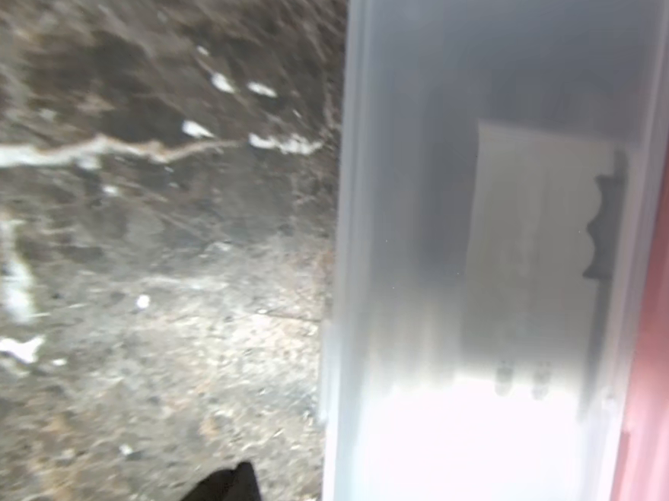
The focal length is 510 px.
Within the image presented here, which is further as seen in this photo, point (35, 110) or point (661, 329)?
point (35, 110)

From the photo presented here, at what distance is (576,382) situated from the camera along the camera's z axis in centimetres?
13.3

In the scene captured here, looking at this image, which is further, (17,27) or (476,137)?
(17,27)

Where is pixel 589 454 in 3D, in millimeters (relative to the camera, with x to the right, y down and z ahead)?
(70, 53, 133)

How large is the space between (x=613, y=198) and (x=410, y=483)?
0.09 m

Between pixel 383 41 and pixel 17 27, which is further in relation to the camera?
pixel 17 27

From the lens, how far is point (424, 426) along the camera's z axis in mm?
143

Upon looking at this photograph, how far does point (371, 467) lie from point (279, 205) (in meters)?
0.07

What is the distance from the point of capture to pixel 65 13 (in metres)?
0.14

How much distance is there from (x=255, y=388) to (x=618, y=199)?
0.11 metres

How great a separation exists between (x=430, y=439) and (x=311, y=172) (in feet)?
0.24

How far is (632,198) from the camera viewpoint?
0.12 metres

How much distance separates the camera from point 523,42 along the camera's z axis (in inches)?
4.57

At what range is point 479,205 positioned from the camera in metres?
0.13

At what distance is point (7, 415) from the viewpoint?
0.577 ft

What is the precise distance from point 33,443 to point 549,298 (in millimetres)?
147

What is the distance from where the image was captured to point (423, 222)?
0.13m

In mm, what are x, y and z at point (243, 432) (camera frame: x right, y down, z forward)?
(-22, 47, 161)

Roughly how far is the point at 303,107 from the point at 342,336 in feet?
0.19

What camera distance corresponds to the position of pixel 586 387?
0.13 meters

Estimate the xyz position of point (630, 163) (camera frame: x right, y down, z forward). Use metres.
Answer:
(0.076, -0.020, 0.117)
